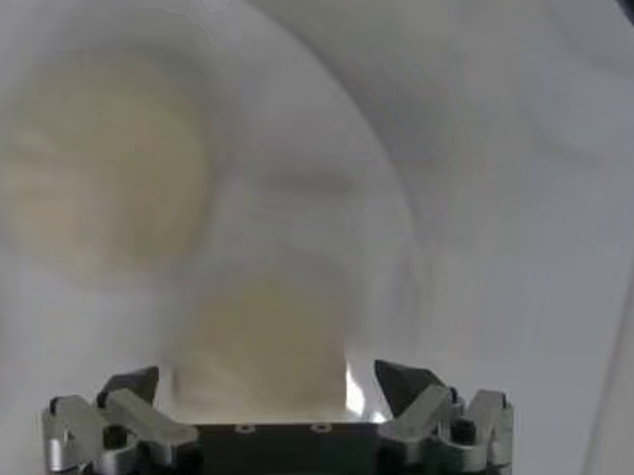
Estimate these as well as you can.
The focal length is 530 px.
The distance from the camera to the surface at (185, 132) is 21.4cm.
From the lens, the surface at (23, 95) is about 18.8cm away.
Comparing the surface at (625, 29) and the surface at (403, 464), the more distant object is the surface at (625, 29).
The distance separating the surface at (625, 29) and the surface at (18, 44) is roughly 31.2cm.
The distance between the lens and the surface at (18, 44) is 18.2cm.
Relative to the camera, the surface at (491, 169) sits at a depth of 29.1cm.
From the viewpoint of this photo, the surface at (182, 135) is 21.4cm away.
